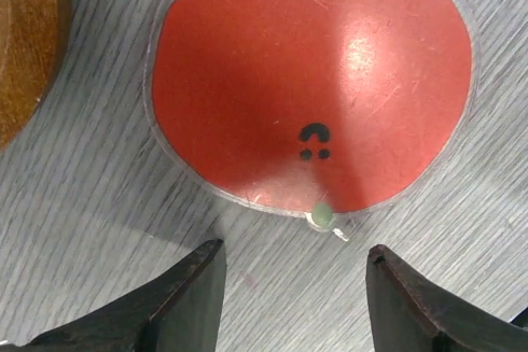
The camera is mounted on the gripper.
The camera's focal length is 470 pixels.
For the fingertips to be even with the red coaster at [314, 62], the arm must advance 2 cm.
